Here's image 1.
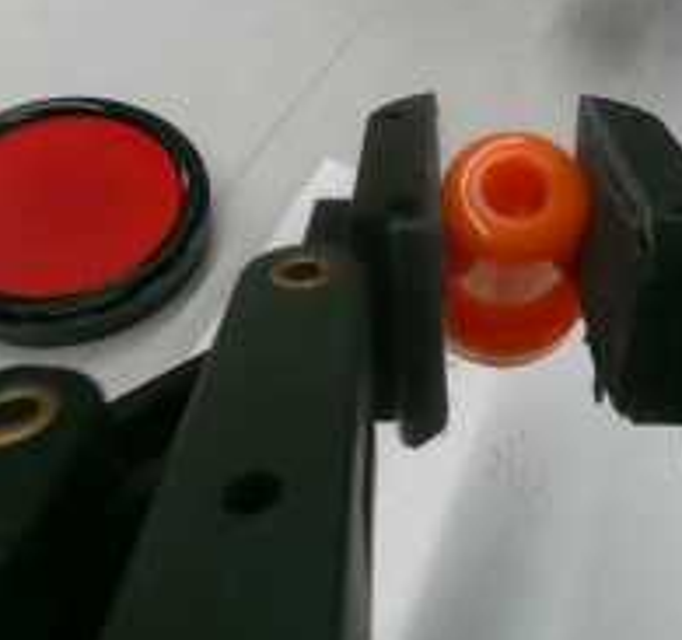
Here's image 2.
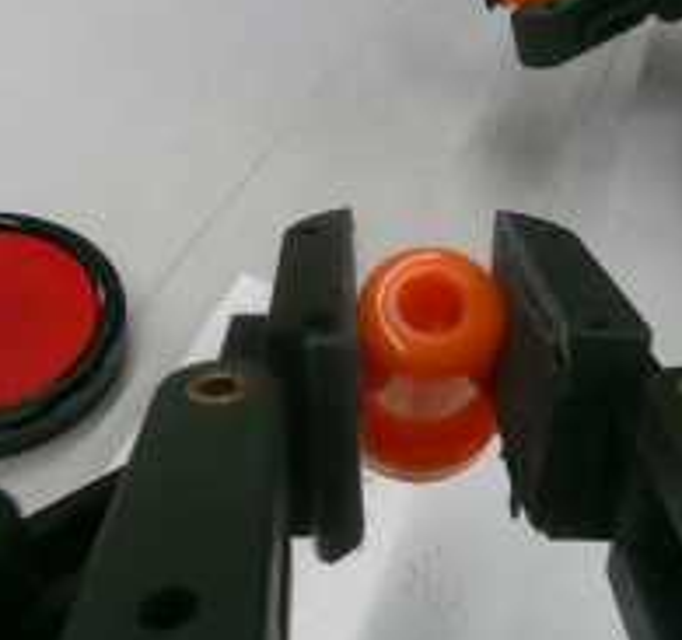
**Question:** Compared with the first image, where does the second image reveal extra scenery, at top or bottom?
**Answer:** top

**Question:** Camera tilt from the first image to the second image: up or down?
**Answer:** up

